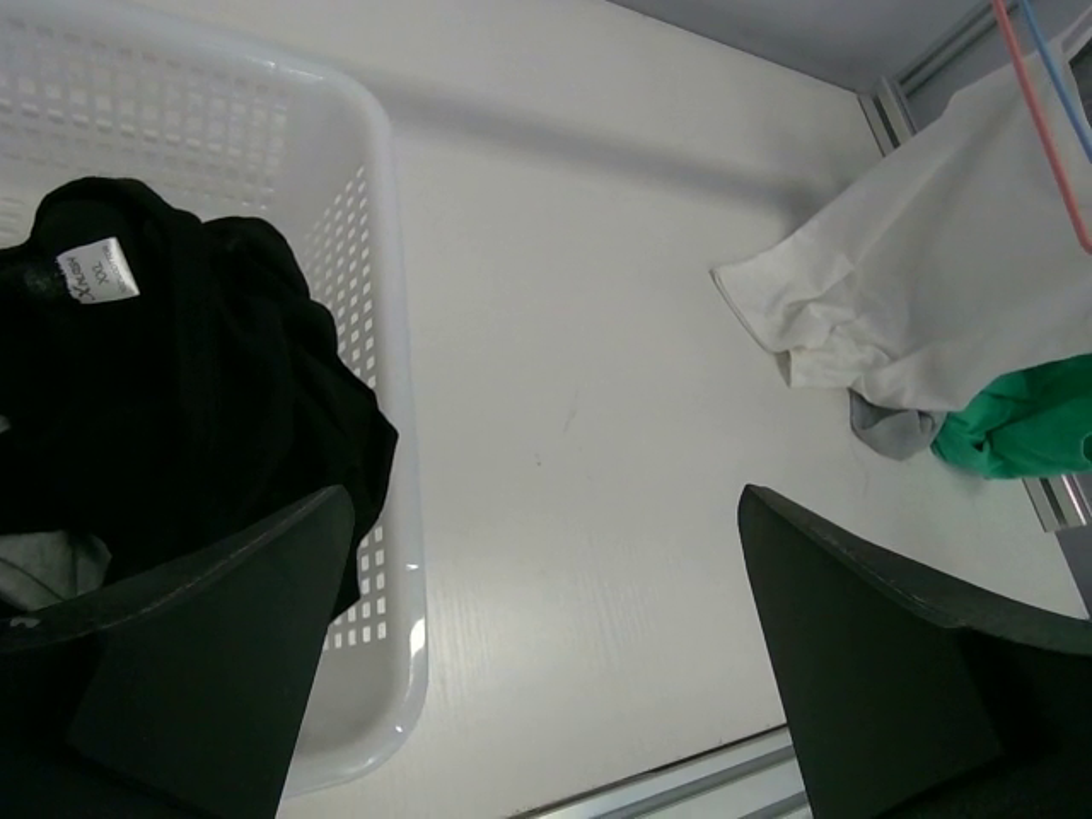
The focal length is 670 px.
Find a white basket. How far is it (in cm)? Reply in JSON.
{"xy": [232, 127], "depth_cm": 36.6}
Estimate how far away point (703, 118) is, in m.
0.702
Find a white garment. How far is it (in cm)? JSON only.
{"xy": [939, 280], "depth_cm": 63.6}
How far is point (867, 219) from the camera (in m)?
0.654
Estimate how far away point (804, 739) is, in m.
0.113
